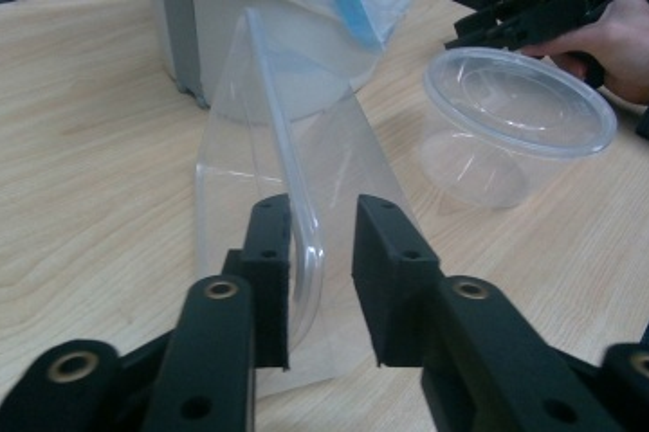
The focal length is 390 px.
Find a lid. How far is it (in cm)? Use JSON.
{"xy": [505, 94], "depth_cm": 26.8}
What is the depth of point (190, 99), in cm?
33.0
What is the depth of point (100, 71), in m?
0.35
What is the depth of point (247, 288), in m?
0.07
